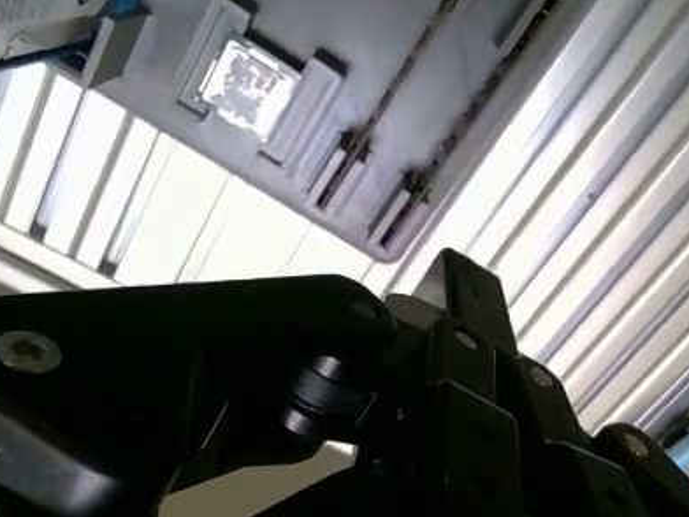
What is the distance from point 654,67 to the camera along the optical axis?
32.1cm

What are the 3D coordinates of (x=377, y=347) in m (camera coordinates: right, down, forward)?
(0.005, 0.014, 0.109)

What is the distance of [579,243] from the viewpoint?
14.22 inches

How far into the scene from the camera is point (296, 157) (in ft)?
1.148

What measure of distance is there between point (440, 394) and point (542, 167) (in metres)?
0.276

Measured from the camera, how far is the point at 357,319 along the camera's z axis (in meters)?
0.109

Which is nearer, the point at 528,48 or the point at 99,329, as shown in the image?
the point at 99,329

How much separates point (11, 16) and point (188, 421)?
216 millimetres

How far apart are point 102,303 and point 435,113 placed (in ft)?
0.880

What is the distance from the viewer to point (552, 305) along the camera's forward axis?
378 millimetres

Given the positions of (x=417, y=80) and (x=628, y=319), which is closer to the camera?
(x=417, y=80)

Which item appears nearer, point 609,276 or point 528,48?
point 528,48

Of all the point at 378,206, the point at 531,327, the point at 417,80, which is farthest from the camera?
the point at 531,327

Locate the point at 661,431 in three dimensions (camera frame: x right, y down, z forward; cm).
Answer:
(19.6, 10.6, 40.3)

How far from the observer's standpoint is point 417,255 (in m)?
0.376

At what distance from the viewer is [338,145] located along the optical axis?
1.129 feet

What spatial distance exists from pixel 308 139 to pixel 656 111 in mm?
170

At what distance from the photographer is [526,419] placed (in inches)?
4.21

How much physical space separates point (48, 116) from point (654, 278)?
1.065ft

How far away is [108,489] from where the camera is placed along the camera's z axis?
0.069m

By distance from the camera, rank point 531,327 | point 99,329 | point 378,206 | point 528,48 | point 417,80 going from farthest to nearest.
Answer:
1. point 531,327
2. point 378,206
3. point 417,80
4. point 528,48
5. point 99,329

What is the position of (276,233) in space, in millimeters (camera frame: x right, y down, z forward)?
(-35, -13, 380)

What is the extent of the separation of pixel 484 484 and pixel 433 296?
67 millimetres
